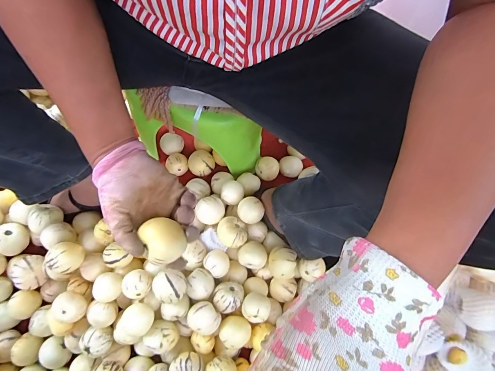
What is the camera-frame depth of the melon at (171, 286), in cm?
49.9
